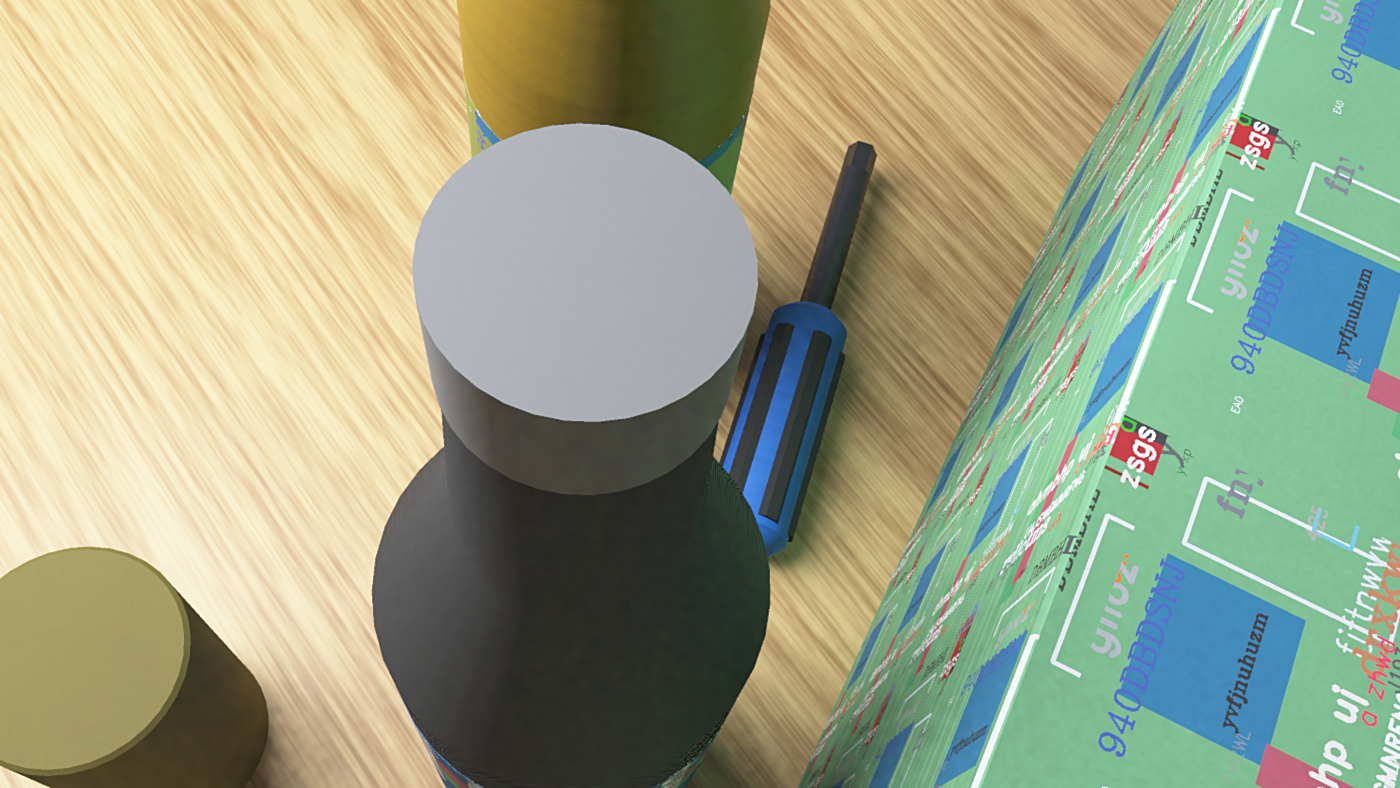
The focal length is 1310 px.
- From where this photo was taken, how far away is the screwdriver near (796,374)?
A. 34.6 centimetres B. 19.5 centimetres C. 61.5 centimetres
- A
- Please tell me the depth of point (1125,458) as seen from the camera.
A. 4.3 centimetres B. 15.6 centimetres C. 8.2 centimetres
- B
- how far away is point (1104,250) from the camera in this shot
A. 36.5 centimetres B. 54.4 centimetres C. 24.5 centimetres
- C
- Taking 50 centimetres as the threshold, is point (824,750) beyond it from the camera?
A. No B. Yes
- A
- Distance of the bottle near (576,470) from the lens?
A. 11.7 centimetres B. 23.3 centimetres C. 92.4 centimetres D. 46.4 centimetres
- A
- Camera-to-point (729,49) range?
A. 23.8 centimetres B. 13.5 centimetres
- A
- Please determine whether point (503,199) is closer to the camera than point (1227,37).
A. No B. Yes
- B
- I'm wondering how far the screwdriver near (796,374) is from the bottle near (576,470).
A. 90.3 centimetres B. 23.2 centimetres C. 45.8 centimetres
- B
